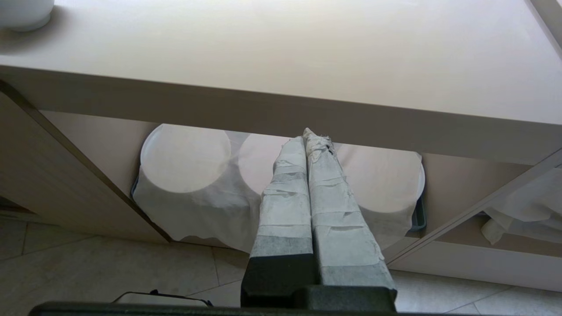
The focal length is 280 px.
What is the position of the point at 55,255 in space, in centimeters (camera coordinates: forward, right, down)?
(109.1, -89.3, 37.5)

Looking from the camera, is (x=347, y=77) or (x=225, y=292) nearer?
(x=347, y=77)

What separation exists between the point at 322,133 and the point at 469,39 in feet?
0.86

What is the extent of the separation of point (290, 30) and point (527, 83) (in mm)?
325

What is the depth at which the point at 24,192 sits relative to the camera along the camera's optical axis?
768 mm

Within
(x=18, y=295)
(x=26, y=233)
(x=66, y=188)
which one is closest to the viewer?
(x=66, y=188)

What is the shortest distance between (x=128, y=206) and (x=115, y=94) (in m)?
0.49

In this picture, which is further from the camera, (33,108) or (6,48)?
(33,108)

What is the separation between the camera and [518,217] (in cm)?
69.7

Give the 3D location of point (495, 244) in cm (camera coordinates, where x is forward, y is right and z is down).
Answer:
(79.0, 60.1, 23.8)

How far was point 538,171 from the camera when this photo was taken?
1.485 ft

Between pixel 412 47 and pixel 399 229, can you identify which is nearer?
pixel 412 47

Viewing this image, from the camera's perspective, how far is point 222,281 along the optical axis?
3.468 feet

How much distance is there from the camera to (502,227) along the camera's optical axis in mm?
745

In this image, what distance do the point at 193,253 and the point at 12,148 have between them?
2.336 feet

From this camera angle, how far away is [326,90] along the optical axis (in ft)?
1.12

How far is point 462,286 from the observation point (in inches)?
43.42

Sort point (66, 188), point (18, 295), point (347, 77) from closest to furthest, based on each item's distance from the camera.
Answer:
point (347, 77), point (66, 188), point (18, 295)

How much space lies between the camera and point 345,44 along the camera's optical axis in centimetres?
39.2

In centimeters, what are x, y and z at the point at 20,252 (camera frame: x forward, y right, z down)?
(109.5, -103.2, 36.1)

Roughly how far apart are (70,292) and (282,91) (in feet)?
3.89

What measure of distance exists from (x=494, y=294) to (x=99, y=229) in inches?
60.64

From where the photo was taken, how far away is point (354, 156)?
0.79 metres
